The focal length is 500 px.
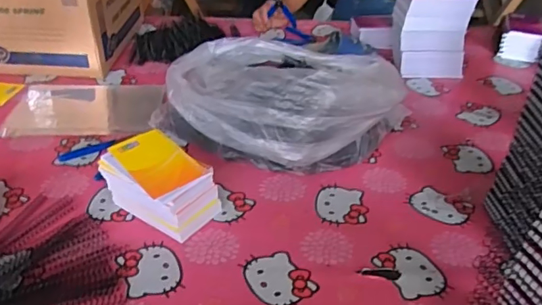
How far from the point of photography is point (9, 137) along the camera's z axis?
2.814 feet

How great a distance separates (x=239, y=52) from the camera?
3.153ft

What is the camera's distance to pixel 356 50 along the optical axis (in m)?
1.13

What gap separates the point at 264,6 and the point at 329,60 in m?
0.40

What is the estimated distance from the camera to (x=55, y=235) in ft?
2.18

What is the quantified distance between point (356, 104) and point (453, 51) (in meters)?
0.44

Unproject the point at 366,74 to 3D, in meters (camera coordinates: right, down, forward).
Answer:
(0.172, -0.141, 0.902)

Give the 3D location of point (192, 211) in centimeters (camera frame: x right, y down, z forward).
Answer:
(-10.4, 7.9, 66.3)

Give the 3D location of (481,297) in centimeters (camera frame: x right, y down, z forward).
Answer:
(19.8, 13.7, 47.0)

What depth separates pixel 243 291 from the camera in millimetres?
596

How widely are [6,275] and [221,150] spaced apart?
0.36 meters

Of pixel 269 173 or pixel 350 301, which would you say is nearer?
pixel 350 301

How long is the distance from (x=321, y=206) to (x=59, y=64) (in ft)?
2.13

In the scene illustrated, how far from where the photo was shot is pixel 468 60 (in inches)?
47.43

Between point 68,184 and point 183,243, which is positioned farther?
point 68,184

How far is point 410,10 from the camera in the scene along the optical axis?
40.13 inches

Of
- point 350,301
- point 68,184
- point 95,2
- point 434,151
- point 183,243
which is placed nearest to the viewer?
point 350,301

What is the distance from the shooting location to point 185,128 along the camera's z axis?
2.787 ft

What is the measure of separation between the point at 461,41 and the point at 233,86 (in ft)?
1.80

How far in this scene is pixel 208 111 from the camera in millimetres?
802

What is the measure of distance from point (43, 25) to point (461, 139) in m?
0.83

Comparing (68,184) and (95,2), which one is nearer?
(68,184)

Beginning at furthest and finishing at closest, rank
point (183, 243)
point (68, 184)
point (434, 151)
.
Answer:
point (434, 151) > point (68, 184) > point (183, 243)
